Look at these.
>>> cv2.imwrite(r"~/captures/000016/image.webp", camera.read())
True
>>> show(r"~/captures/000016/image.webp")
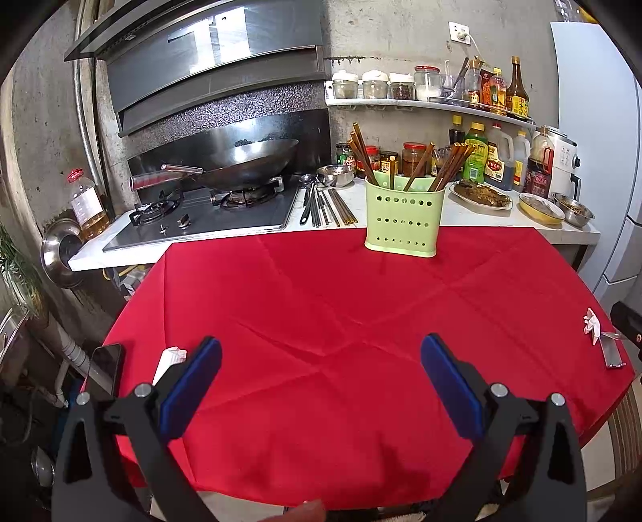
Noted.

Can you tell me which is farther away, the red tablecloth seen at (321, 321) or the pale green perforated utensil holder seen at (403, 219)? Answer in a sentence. The pale green perforated utensil holder is further away.
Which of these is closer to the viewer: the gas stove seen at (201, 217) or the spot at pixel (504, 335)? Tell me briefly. Looks like the spot at pixel (504, 335).
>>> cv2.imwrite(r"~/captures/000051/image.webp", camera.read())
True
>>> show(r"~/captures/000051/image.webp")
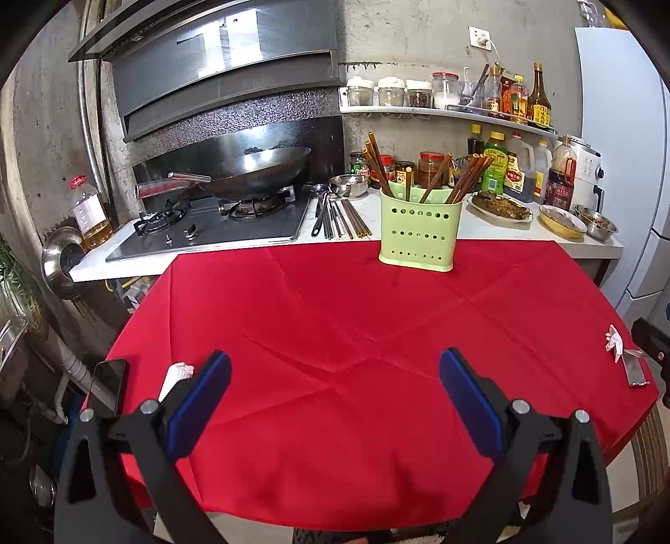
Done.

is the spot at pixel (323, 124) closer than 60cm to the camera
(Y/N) N
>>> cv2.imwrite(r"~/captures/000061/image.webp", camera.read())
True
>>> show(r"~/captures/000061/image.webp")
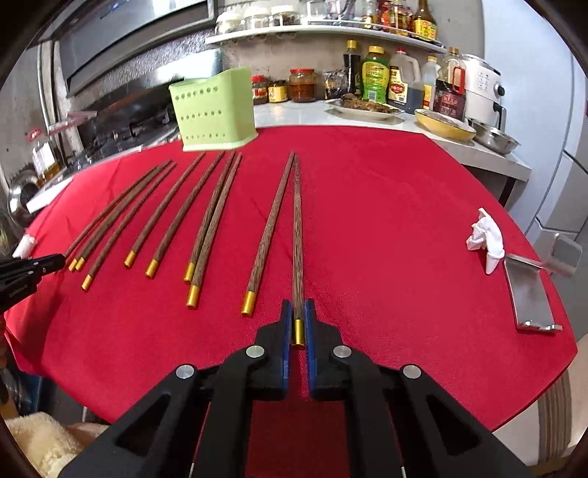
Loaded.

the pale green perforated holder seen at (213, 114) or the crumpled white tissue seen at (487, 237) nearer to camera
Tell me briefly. The crumpled white tissue.
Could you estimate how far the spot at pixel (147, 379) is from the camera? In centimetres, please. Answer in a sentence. I'd say 10.0cm.
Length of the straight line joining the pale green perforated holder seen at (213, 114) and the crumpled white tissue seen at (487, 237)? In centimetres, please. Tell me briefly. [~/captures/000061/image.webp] Looks like 39.9cm.
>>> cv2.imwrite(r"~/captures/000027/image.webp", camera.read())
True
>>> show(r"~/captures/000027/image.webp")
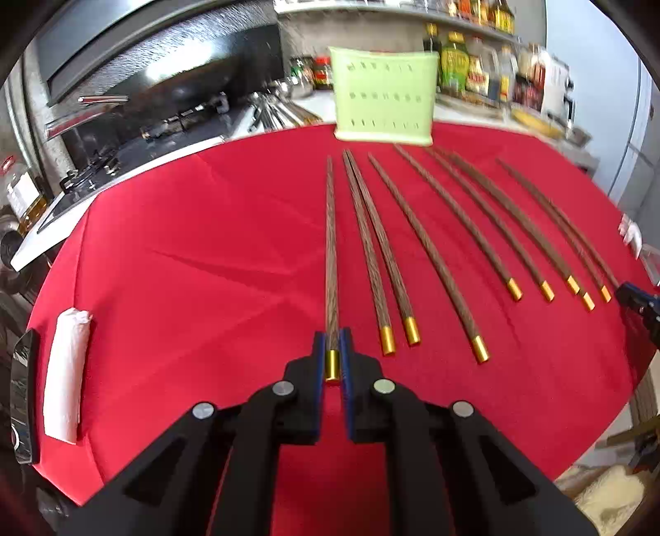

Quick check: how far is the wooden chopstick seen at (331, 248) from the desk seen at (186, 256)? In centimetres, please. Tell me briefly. Best guess: 12.5cm.
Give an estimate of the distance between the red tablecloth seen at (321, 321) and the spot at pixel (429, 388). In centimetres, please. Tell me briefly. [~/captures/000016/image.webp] Estimated: 17.3cm.
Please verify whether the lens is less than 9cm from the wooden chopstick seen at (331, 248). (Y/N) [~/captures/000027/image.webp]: N
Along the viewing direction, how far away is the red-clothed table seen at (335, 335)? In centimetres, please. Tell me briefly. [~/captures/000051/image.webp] Roughly 34.8cm from the viewpoint.
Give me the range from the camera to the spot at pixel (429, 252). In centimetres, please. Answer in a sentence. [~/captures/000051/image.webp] The depth is 43.3cm.
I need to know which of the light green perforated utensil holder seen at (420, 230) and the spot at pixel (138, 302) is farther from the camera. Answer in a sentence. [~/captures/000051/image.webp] The farther one is the spot at pixel (138, 302).
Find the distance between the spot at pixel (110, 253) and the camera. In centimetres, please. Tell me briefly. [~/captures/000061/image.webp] Roughly 17.8cm.
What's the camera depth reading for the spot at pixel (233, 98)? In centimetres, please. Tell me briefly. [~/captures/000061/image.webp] Approximately 28.3cm.
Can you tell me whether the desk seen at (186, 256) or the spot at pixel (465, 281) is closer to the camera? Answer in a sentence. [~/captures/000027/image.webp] The spot at pixel (465, 281) sits closer.
